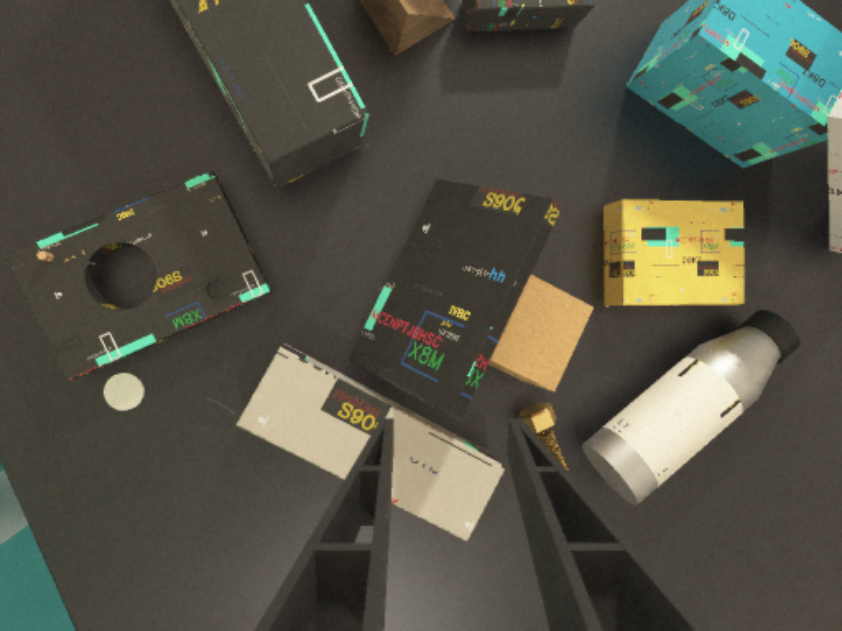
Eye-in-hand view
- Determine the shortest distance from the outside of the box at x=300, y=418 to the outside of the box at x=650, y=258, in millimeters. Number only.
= 110
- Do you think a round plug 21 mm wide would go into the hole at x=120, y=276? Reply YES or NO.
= YES
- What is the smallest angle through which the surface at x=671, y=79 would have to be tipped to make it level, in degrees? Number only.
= 90
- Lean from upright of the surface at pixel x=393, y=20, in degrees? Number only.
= 0
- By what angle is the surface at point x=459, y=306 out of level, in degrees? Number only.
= 54
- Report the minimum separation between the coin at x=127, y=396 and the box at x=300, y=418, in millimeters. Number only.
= 52
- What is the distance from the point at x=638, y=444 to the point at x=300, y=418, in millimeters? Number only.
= 178
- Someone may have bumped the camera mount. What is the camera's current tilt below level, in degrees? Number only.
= 80
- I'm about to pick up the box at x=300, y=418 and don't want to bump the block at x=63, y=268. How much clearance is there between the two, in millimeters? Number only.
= 27
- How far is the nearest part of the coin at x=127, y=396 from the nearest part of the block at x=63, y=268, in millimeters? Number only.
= 6
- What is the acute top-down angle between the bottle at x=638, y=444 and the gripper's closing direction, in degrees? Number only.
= 38
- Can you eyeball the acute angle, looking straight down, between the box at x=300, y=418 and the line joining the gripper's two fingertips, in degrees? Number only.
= 29
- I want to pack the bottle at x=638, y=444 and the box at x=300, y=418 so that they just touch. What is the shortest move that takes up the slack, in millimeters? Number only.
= 52
